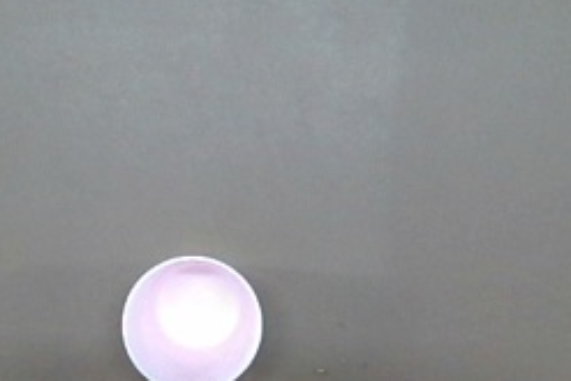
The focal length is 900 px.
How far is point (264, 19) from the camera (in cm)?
54.5
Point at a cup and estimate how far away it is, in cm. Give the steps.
Position in the image: (193, 324)
Edge pixels: (121, 326), (262, 326)
Size in pixels = 262 - 121 = 141 px
Physical size ≈ 8.2 cm
Distance = focal length * physical size / size in pixels = 900 * 8.2 / 141 = 52.3 cm
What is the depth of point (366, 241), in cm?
56.4
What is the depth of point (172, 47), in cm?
54.8
